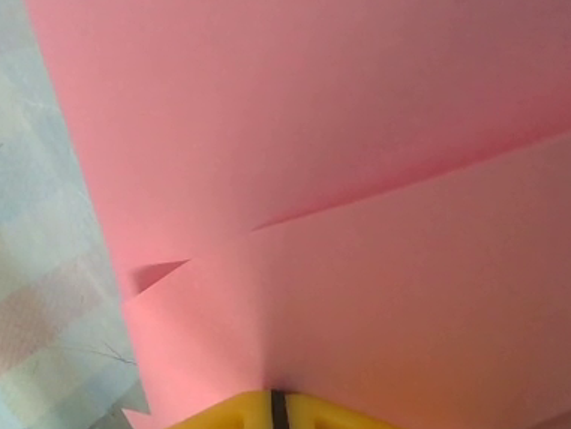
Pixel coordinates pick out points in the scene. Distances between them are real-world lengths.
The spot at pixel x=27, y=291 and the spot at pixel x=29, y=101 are 77 mm apart.
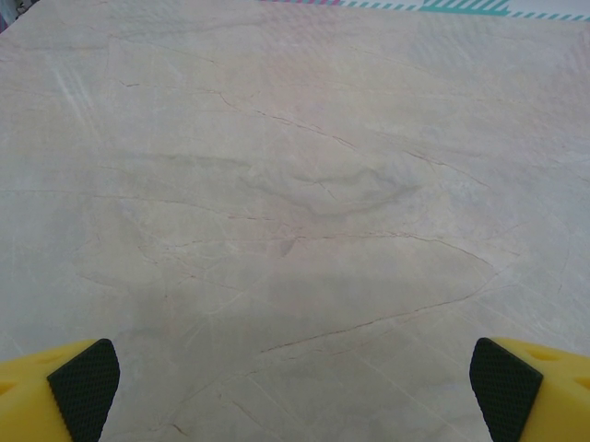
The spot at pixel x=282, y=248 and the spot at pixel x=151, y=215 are 71 mm apart.
